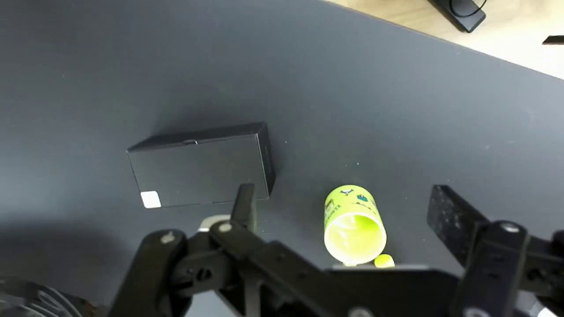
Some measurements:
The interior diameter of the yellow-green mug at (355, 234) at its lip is 0.079 metres.
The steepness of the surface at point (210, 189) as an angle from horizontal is 2°.
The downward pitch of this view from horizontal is 69°.
